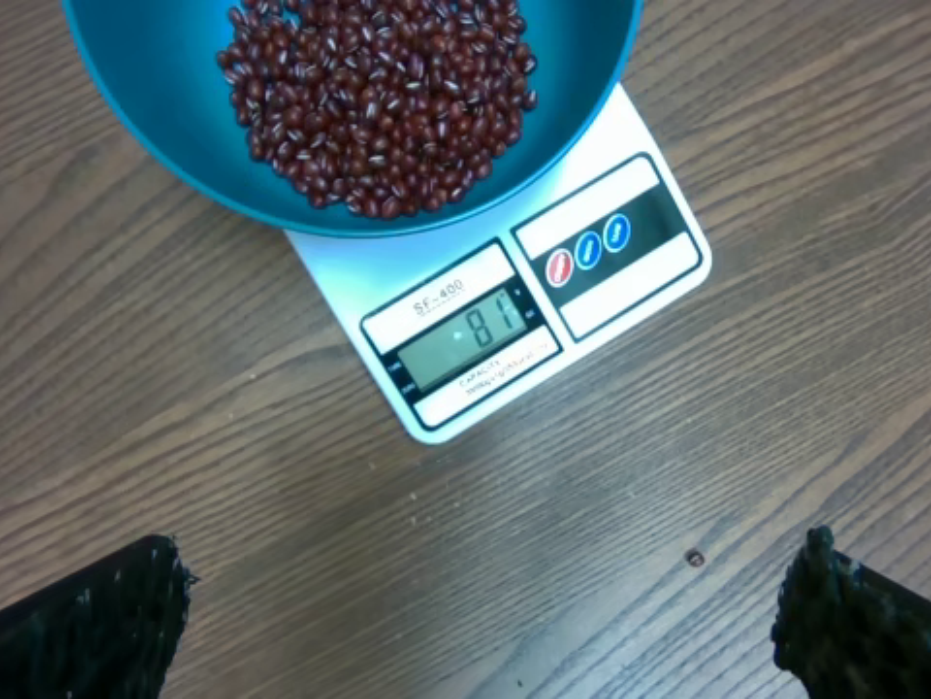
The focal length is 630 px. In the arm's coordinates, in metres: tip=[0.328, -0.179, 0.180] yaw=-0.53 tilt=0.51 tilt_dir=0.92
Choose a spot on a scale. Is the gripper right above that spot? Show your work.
Scale: pixel (481, 301)
Where the gripper would land: (464, 445)
Error right in the image ≈ 0.007 m
Error up in the image ≈ 0.062 m
Image right, in the arm's axes = (cos(yaw), sin(yaw)) = (cos(-0.53), sin(-0.53)) = (0.863, -0.506)
Image up, in the arm's axes = (-sin(yaw), cos(yaw)) = (0.506, 0.863)
Move = error right × image right + error up × image up = 0.007 × (0.863, -0.506) + 0.062 × (0.506, 0.863) = (0.037, 0.050) m
Target = tip + move = (0.328, -0.179) + (0.037, 0.050) = (0.365, -0.129) m
Length of the move = √(0.037² + 0.050²) = 0.062 m
Lined up (within 0.02 m)? 0.062 ≥ 0.02, so no
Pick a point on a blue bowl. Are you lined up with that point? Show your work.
Blue bowl: pixel (150, 41)
Where the gripper would land: (464, 445)
Error right in the image ≈ -0.107 m
Error up in the image ≈ 0.139 m
Image right, in the arm's axes = (cos(yaw), sin(yaw)) = (cos(-0.53), sin(-0.53)) = (0.863, -0.506)
Image up, in the arm's axes = (-sin(yaw), cos(yaw)) = (0.506, 0.863)
Move = error right × image right + error up × image up = -0.107 × (0.863, -0.506) + 0.139 × (0.506, 0.863) = (-0.022, 0.174) m
Target = tip + move = (0.328, -0.179) + (-0.022, 0.174) = (0.306, -0.005) m
Length of the move = √((-0.022)² + 0.174²) = 0.175 m
Lined up (within 0.02 m)? 0.175 ≥ 0.02, so no
